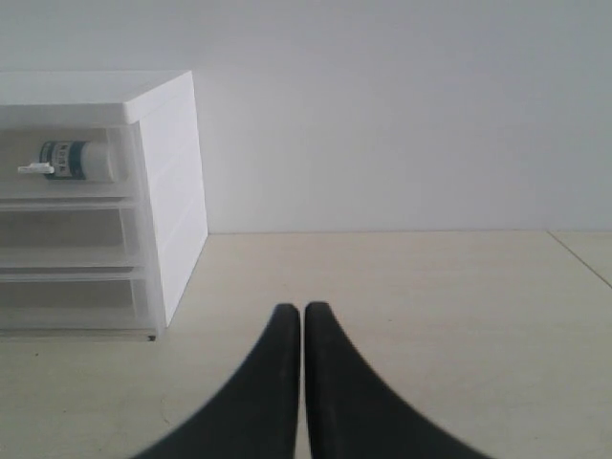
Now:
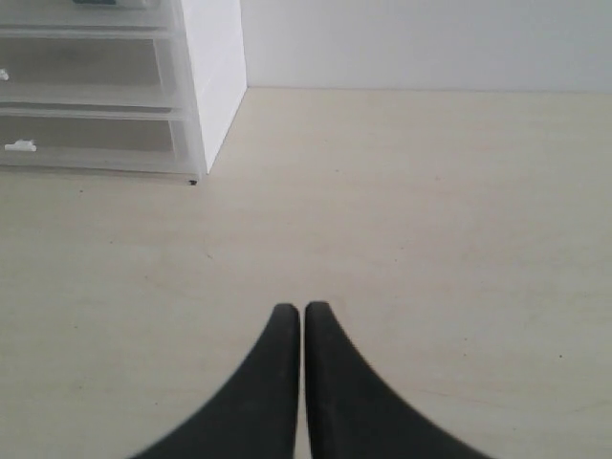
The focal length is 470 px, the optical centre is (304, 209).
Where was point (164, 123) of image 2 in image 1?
[126, 283]
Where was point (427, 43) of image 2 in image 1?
[370, 190]
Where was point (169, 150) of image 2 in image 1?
[128, 307]
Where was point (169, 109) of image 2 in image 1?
[131, 268]
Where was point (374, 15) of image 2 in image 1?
[321, 169]
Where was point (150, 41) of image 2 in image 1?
[115, 209]
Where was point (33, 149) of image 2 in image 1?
out of view
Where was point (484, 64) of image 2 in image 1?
[422, 206]
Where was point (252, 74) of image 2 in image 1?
[212, 222]
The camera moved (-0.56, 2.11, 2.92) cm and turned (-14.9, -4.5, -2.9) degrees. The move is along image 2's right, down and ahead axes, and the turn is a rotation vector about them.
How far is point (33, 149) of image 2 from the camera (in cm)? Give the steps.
In image 1: out of view, so can't triangulate
Depth ≈ 46.9 cm
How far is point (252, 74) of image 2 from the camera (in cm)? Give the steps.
In image 1: (212, 222)
Lens distortion: small
Without the rotation = (212, 222) rotated by (14.9, 4.5, 2.9) degrees = (251, 94)
Shift in y = 94 - 74 = 20 px
Pixels from centre = 94 - 209 = -115 px
Depth = (focal length * move down - pixels from centre * move ahead) / shift = (470 * 2.11 - (-115) * 2.92) / 20 = (991.7 - (-335.8)) / 20 = 1327.5 / 20 = 66.4 cm
